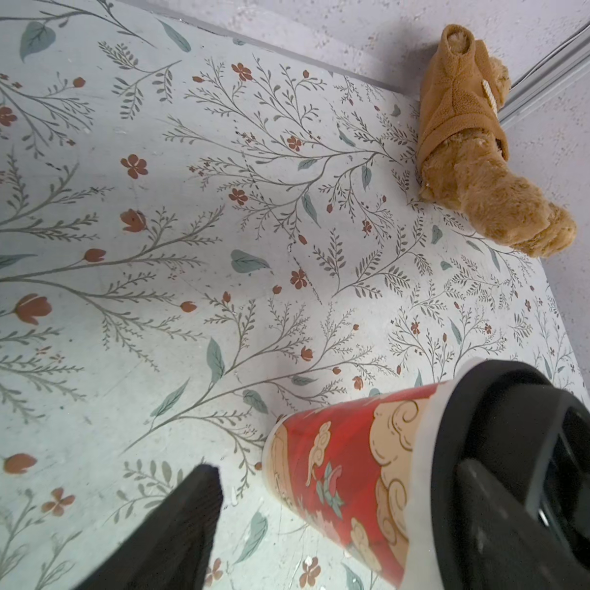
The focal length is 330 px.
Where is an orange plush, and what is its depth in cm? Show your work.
Position in the image: (470, 181)
Edges: (431, 60), (514, 248)
Size in pixels = √((514 - 431)² + (248 - 60)²) = 206 px
Real size ≈ 24.9 cm
Depth = focal length × real size / size in pixels = 330 × 24.9 / 206 = 39.9 cm
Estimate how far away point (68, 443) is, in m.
0.167
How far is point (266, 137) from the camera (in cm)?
27.8
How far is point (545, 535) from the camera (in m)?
0.067
